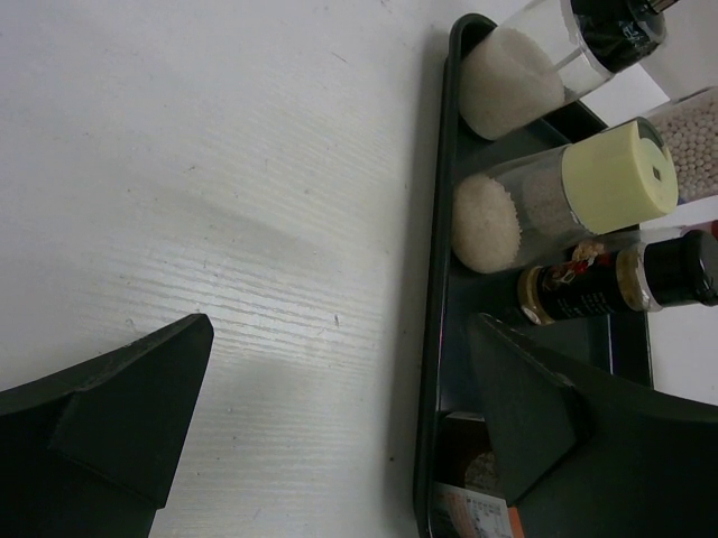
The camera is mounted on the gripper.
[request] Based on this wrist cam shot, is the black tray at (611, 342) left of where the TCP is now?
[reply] no
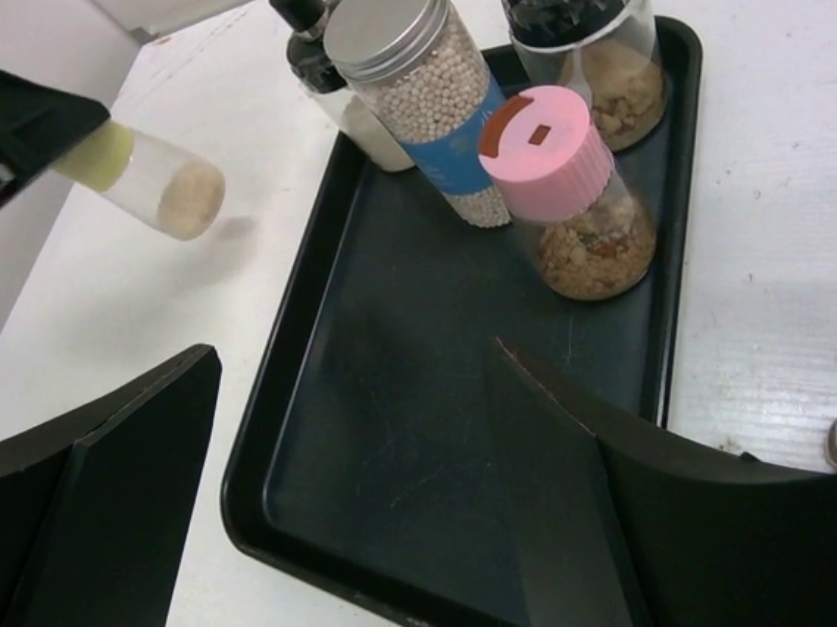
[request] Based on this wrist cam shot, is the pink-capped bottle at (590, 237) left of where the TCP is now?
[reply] no
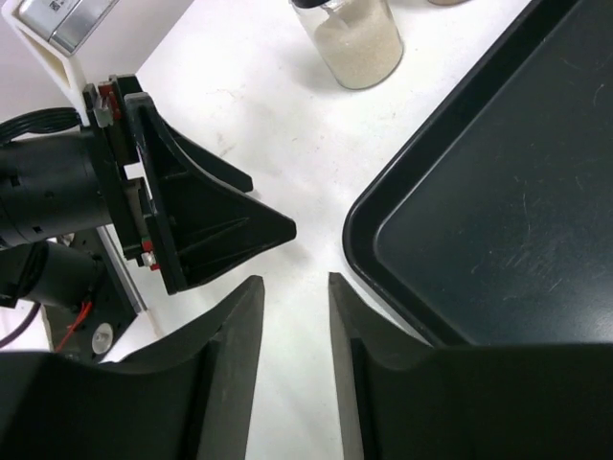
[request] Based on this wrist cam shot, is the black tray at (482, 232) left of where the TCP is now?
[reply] no
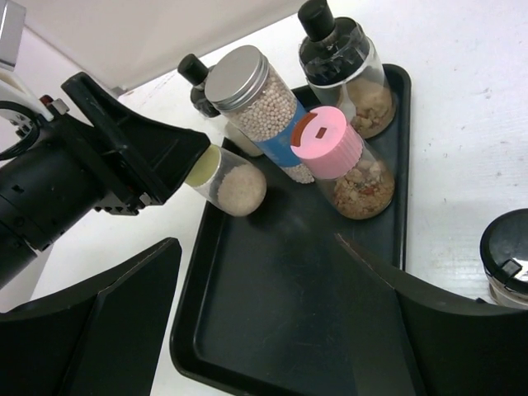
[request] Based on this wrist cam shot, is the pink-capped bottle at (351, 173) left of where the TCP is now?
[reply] no
